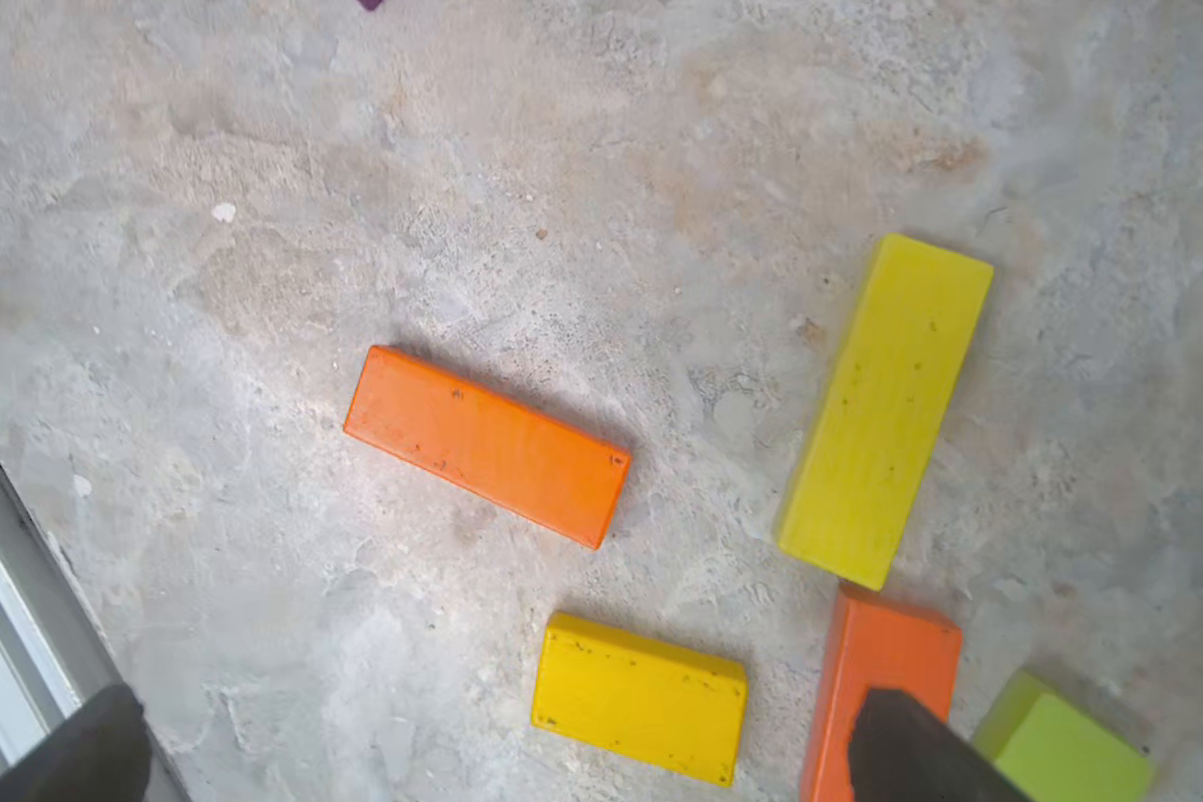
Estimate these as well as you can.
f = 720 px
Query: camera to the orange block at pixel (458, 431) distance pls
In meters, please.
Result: Approximately 0.230 m.
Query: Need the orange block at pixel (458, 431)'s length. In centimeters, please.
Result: Approximately 9.0 cm.
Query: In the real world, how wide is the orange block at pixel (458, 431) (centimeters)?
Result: Approximately 3.0 cm.
